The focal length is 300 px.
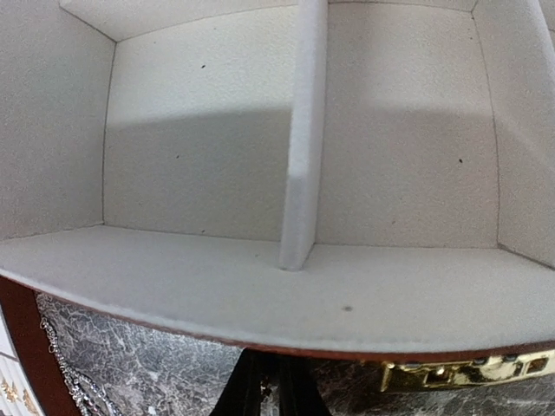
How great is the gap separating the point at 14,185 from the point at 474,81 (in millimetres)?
140

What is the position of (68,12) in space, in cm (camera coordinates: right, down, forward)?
(-6.8, -6.7, 6.9)

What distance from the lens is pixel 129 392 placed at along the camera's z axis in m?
0.114

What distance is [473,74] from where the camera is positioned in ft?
0.233

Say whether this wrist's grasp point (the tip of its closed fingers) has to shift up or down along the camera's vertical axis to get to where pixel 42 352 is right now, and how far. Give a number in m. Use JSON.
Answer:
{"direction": "down", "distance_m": 0.028}

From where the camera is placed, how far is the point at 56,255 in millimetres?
53

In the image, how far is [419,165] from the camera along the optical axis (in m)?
0.077

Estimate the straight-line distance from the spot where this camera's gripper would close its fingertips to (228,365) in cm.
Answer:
1.9

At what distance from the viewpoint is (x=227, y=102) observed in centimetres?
8.9

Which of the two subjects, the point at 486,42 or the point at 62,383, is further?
the point at 62,383

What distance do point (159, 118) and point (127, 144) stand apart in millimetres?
16

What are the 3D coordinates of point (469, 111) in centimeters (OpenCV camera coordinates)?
(6.0, -2.9, 7.3)

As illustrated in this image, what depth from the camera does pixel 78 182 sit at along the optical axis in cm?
8.9

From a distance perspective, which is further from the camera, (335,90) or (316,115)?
(335,90)

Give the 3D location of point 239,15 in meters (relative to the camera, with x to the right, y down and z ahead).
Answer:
(-0.010, -0.065, 0.086)

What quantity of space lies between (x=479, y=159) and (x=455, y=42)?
0.126ft

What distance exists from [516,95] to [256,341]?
0.270ft

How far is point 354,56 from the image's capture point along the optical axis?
79 millimetres

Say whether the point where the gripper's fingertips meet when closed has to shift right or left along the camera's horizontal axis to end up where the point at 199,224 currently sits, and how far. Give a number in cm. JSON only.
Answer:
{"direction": "left", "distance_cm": 2.3}

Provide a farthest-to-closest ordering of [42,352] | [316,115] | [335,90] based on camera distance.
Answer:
1. [42,352]
2. [335,90]
3. [316,115]

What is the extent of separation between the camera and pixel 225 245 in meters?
0.078

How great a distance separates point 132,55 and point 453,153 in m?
0.117

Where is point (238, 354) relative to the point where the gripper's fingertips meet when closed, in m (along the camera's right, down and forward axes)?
(-0.012, 0.002, 0.006)

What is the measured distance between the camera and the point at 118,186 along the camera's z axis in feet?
0.327

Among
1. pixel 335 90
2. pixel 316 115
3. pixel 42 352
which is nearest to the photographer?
pixel 316 115
